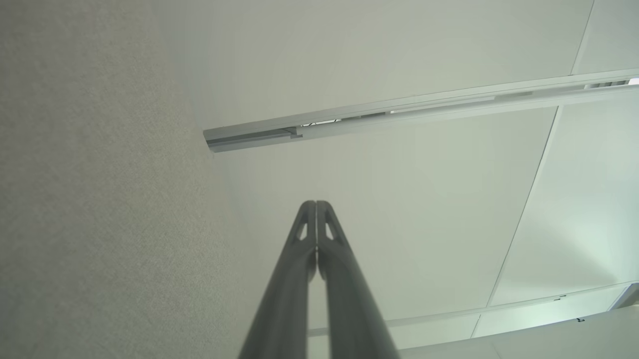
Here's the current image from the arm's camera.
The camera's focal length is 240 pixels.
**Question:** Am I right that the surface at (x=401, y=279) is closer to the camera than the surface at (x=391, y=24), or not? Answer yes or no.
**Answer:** no

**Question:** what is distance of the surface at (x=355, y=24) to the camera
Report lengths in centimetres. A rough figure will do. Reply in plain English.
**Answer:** Looks like 55cm.

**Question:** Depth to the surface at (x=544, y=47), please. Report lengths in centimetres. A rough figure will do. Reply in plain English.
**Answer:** The depth is 60cm.

